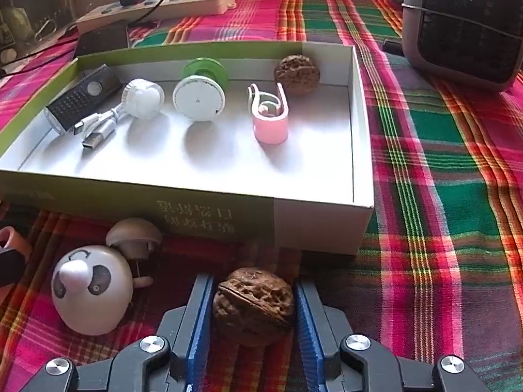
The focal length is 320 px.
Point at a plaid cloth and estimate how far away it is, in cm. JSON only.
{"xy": [486, 218], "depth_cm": 14.1}
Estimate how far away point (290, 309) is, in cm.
10.7
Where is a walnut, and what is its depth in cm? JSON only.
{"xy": [254, 304], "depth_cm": 10.5}
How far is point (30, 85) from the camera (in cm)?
30.8
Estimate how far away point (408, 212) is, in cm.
15.0
